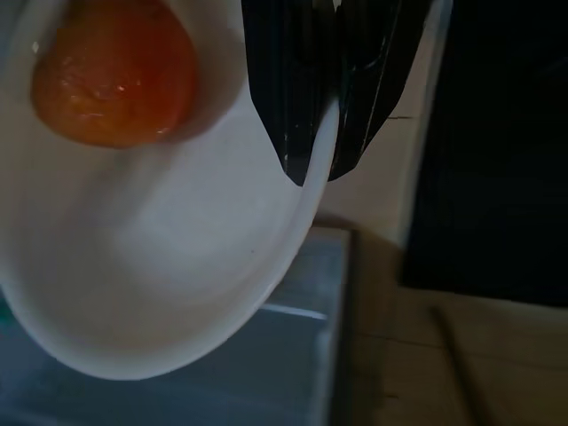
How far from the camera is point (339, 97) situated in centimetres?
7.1

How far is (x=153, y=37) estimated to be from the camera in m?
0.12

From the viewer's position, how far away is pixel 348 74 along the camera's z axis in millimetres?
67

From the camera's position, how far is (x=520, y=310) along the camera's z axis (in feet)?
2.59

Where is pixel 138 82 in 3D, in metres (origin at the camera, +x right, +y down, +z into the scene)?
(-0.050, -0.047, 0.121)

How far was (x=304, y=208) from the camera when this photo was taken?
8.0 cm

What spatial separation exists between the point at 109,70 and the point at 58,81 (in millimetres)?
17

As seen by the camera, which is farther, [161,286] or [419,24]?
[161,286]

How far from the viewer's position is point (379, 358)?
89.5 centimetres

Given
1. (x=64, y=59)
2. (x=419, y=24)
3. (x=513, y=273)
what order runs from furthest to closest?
(x=513, y=273)
(x=64, y=59)
(x=419, y=24)

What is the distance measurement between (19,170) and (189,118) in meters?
0.08

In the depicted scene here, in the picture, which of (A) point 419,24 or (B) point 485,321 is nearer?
(A) point 419,24

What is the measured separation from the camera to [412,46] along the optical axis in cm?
6.6

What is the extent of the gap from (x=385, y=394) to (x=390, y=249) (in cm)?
44.3

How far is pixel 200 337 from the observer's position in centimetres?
9.3

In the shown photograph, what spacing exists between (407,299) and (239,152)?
77.4cm

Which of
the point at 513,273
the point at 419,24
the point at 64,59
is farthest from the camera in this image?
the point at 513,273

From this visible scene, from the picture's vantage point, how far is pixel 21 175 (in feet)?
0.49

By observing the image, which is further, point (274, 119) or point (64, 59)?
point (64, 59)

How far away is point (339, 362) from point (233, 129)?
13.29 inches

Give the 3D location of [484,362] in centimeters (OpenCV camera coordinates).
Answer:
(48.8, 35.0, 84.7)

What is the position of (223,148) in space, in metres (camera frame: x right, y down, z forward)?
(-0.024, -0.028, 0.140)

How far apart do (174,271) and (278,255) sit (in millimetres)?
69
